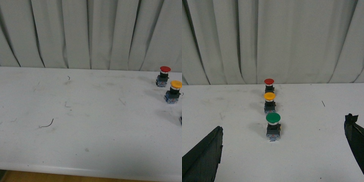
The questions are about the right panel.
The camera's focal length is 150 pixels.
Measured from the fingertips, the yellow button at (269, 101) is 387 mm away.
